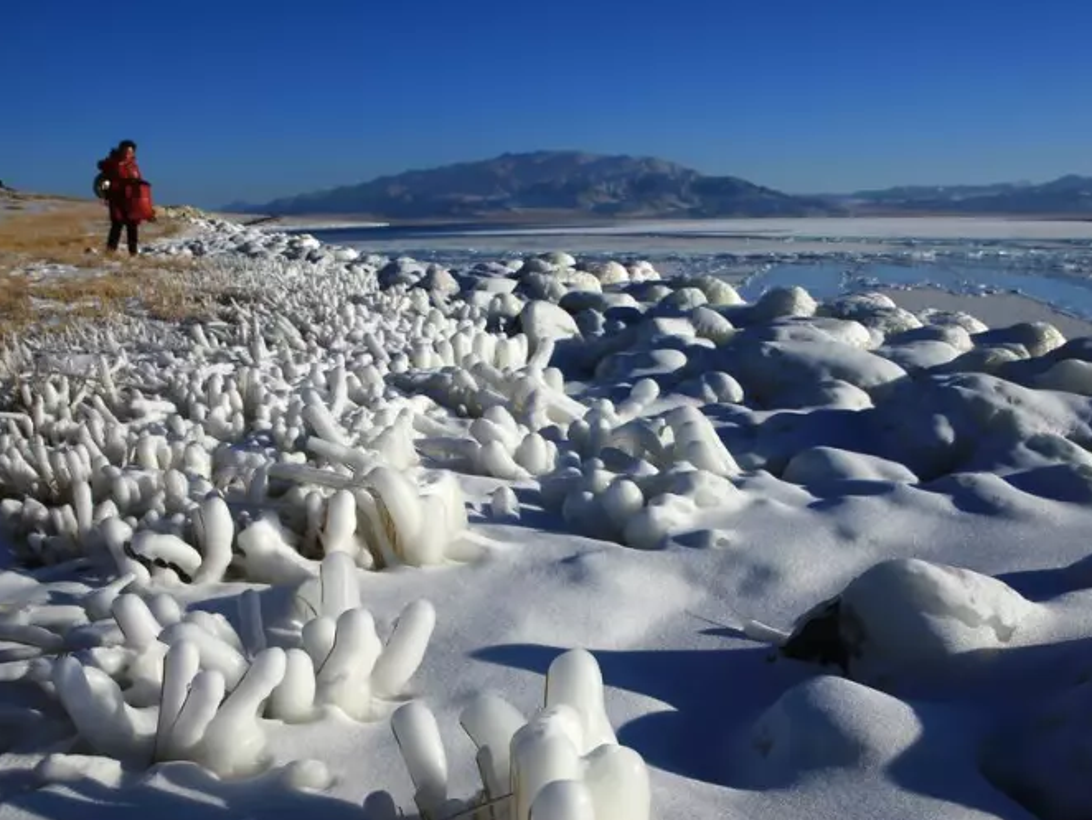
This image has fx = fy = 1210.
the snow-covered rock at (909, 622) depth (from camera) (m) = 2.4
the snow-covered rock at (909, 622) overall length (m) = 0.5
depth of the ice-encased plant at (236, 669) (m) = 2.2
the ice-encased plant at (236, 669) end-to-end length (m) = 0.7
